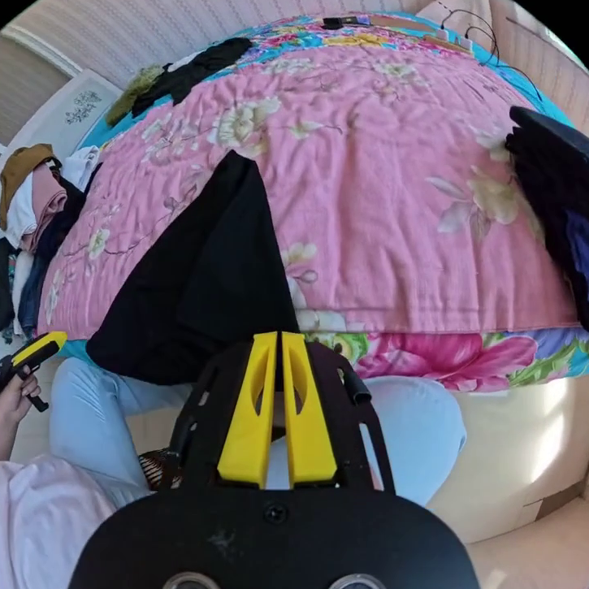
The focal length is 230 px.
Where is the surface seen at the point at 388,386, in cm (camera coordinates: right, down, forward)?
(9.8, 8.9, 20.9)

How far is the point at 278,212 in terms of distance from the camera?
256mm

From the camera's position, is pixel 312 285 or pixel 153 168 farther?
pixel 153 168

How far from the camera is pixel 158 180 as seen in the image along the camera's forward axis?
0.38 m

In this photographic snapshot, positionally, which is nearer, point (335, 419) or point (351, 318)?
point (335, 419)

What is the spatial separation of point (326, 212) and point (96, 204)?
0.60 m

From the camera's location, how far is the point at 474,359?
0.639ft

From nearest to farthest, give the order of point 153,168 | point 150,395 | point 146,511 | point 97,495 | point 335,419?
point 146,511 < point 335,419 < point 97,495 < point 153,168 < point 150,395

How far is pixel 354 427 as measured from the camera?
0.07 m

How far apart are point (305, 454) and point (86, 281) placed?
533 millimetres

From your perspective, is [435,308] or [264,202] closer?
[435,308]

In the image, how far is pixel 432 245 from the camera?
0.665 ft

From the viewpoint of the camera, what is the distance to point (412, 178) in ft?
0.74

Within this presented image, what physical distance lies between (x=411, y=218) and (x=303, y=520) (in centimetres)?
24.7

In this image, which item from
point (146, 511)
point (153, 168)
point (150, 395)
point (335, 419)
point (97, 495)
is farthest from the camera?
point (150, 395)

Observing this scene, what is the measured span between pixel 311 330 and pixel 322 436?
16.4 centimetres

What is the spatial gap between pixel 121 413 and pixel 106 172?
666 millimetres

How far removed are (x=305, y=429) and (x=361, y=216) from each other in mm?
214

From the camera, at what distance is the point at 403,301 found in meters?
0.20

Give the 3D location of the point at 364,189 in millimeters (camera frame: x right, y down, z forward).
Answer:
(76, -115, 234)

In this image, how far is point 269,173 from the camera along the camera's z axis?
280 millimetres

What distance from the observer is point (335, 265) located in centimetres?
22.3

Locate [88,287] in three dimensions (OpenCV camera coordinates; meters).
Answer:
(-0.410, -0.034, 0.348)
